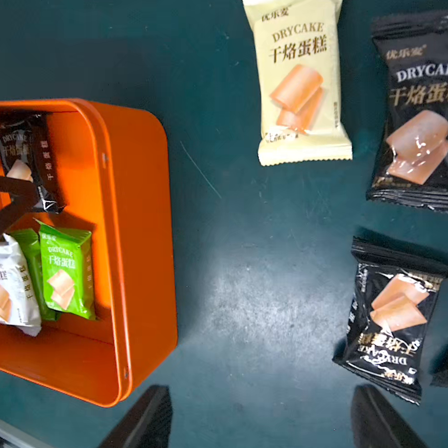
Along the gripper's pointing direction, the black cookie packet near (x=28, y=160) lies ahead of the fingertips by 7.1 in.
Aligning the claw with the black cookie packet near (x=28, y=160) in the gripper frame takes 7.2 in to the left and 1.1 in up.
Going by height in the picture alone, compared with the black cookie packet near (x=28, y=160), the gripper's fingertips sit lower.
